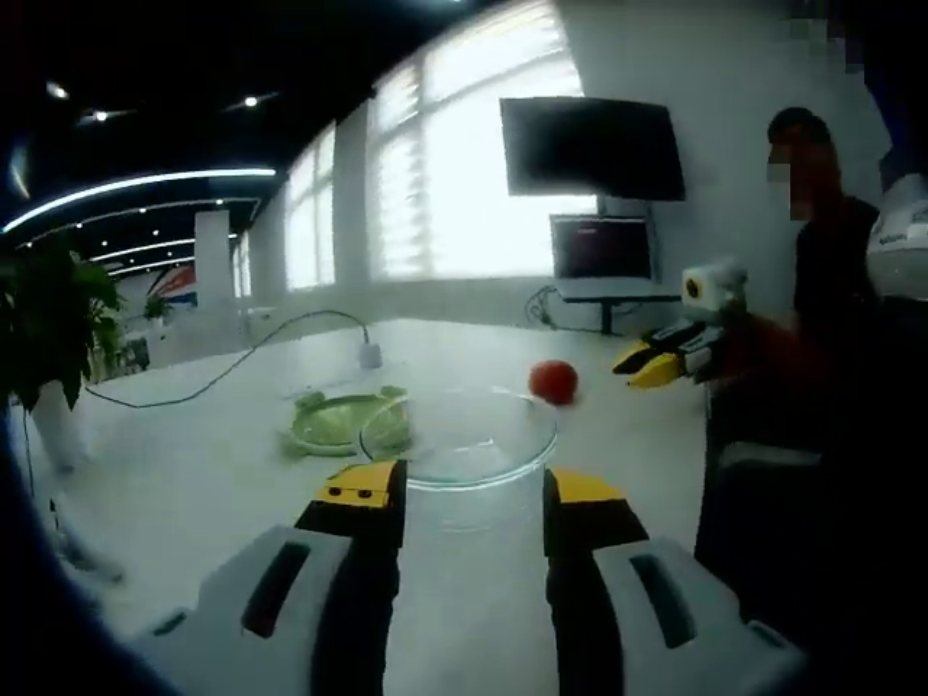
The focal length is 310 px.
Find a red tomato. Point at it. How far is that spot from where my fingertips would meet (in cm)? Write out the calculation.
Where the fingertips would meet: at (468, 455), depth ~ 12.4 cm
Red tomato: at (551, 380), depth ~ 40.5 cm
Forward = object depth - fingertip depth = 40.5 - 12.4 = 28.1 cm
Right of the fingertips ~ 10.8 cm
Down from the fingertips ~ 0.8 cm
Distance = sqrt(forward**2 + right**2 + down**2) = sqrt(28.1**2 + 10.8**2 + 0.8**2) = 30.1 cm
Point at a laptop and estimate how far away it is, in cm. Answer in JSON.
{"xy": [598, 254], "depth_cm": 96.2}
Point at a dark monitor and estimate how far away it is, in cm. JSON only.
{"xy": [592, 148], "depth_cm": 82.1}
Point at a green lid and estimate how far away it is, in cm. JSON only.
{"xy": [341, 421], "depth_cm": 37.6}
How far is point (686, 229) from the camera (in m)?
0.913
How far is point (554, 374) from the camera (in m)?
0.407
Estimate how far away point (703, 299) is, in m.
0.273
